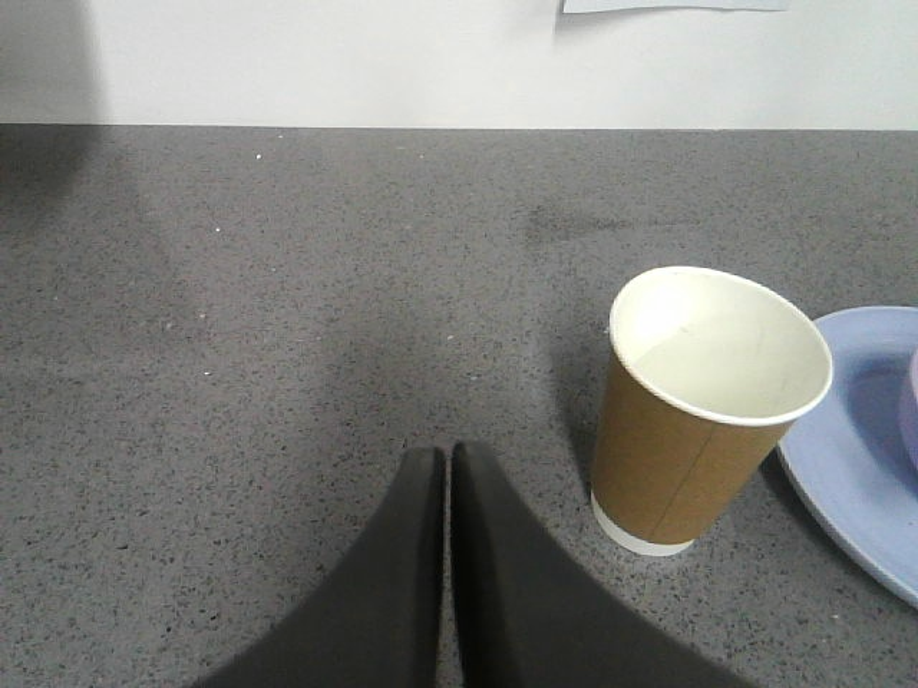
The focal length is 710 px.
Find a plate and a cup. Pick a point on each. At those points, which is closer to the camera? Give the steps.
Plate: pixel (852, 473), depth ≈ 39.0 cm
Cup: pixel (719, 364), depth ≈ 33.7 cm
Depths: 33.7 < 39.0
Closer to the camera: cup
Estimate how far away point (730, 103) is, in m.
0.66
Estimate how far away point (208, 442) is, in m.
0.40
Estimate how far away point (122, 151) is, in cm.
61.6
